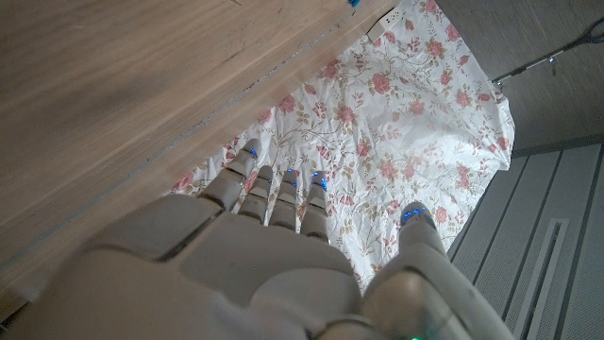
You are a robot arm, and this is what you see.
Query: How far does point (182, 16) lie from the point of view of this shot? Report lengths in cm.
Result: Somewhere near 15.5cm.
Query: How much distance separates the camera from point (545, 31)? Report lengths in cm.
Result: About 135.2cm from the camera.
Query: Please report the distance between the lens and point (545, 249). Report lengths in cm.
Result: I'd say 137.8cm.
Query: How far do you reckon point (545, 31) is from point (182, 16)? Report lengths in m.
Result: Roughly 2.153m.
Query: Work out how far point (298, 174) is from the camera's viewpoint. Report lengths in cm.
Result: Close to 66.7cm.
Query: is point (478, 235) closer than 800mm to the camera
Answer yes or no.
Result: no
